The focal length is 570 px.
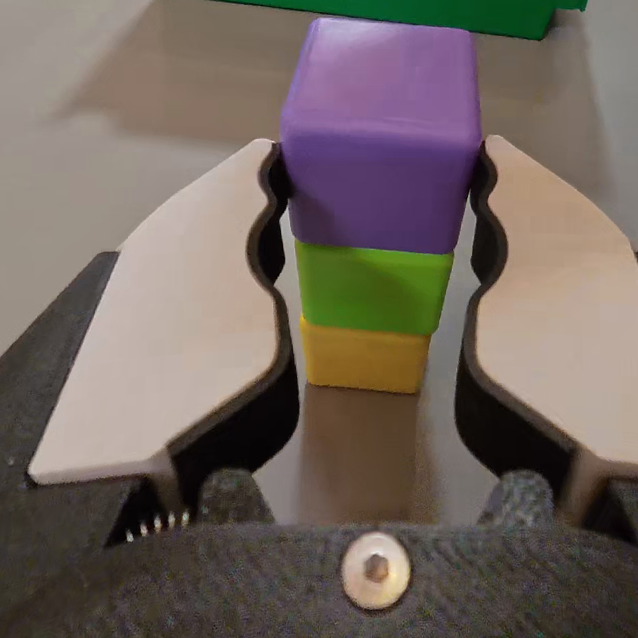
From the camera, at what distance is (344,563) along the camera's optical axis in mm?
57

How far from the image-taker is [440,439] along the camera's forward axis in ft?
0.673

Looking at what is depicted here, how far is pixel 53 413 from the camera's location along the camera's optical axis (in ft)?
0.250

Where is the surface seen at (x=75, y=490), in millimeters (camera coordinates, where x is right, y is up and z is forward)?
(-25, -16, 70)

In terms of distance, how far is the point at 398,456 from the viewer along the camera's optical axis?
0.668 feet

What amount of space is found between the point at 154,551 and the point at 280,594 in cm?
1.2

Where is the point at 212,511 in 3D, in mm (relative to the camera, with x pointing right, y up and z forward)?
(-10, -18, 65)

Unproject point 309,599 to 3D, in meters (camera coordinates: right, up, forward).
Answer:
(0.000, -0.022, 0.056)

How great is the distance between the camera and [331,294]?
6.17 inches

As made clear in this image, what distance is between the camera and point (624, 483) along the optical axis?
6.3 cm

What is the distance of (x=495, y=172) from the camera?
10.5 cm

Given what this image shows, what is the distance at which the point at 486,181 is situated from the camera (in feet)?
0.368

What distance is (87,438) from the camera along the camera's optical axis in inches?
2.88
